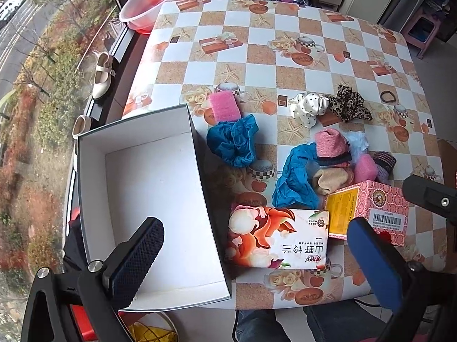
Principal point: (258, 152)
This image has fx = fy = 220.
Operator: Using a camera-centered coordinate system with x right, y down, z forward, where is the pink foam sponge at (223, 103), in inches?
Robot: (-2.3, -3.9, 15.5)
